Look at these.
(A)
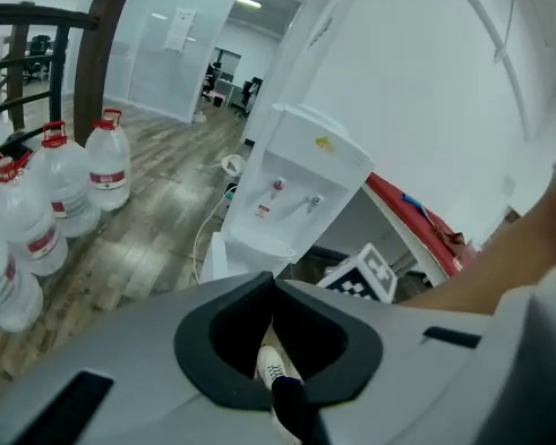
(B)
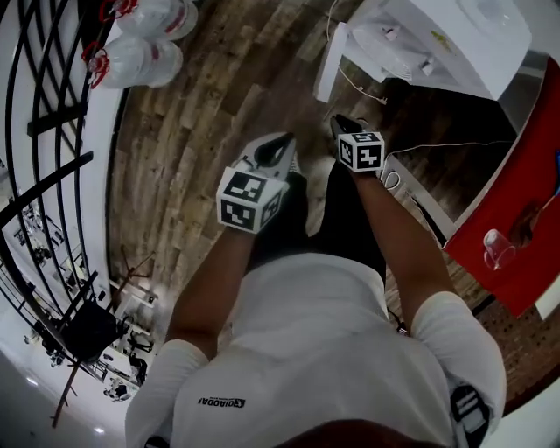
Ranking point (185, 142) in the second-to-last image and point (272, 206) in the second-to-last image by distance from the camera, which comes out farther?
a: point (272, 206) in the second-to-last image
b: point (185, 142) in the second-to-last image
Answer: b
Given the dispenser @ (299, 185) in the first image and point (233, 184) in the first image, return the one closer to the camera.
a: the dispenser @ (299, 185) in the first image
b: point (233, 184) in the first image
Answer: a
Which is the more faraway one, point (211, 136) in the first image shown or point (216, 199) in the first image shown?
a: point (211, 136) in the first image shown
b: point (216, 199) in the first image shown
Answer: a
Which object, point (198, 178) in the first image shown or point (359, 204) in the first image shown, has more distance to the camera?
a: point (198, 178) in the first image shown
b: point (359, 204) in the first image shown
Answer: a
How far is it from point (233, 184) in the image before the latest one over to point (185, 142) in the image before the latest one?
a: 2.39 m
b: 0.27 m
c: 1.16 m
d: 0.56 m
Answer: c
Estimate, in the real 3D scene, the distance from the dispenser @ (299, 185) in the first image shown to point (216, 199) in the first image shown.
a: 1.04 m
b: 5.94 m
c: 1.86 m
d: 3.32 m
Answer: a
